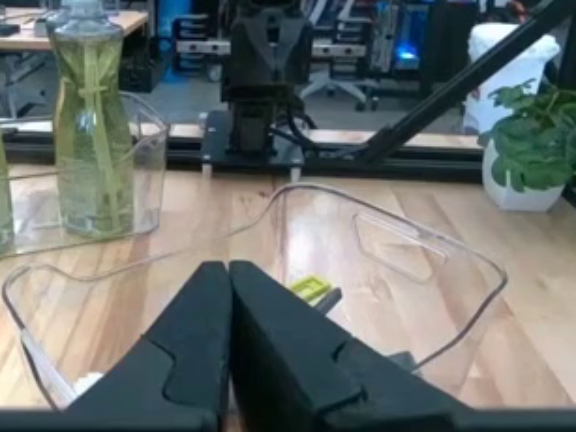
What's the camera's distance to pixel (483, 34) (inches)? 135.4 in.
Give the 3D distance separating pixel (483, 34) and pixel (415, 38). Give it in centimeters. That's roughly 54.6 cm.
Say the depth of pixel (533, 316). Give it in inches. Somewhere near 20.9 in.
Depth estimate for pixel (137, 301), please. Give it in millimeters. 489 mm.
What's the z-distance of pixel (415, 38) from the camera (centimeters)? About 390.6 cm.
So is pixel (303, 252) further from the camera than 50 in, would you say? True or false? false
